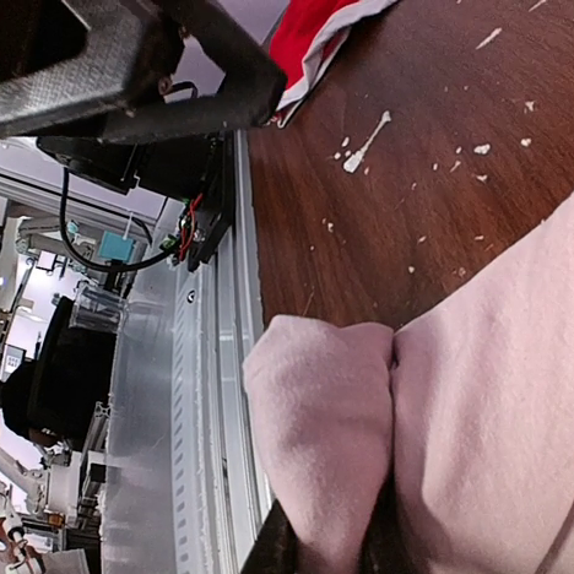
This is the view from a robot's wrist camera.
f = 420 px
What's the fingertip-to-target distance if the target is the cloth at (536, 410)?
55 mm.
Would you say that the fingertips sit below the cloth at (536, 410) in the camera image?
Yes.
